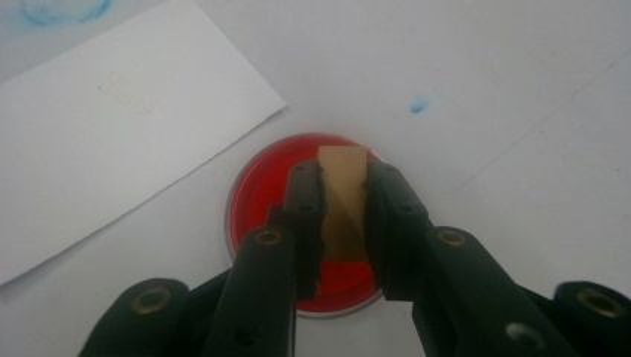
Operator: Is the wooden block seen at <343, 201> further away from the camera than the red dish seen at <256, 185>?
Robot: nope
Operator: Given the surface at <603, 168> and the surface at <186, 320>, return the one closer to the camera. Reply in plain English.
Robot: The surface at <186, 320>.
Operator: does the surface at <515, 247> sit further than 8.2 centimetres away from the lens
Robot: yep
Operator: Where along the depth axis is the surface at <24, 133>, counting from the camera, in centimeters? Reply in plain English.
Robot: The surface at <24, 133> sits about 15.5 centimetres away.
